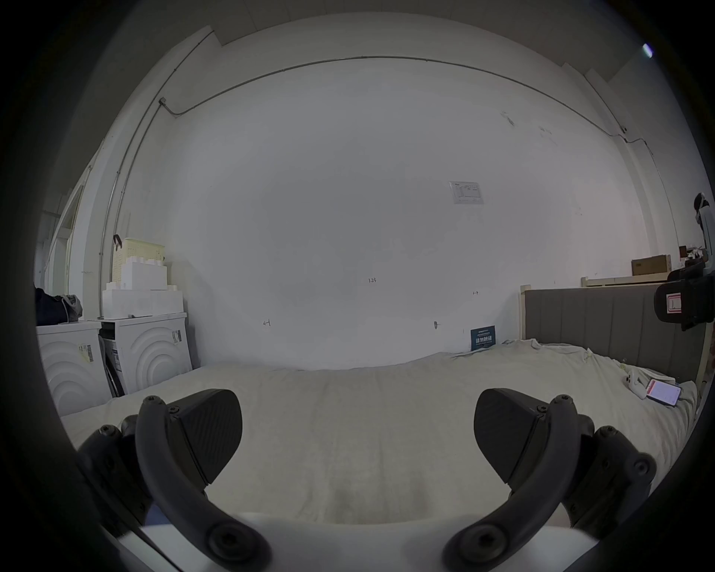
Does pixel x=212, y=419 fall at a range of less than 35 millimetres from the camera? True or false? False.
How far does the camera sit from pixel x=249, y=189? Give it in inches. 47.9
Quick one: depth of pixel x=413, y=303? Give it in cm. 115.2
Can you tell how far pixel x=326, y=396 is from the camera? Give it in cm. 73.7
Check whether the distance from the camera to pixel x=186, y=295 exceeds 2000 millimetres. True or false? False.
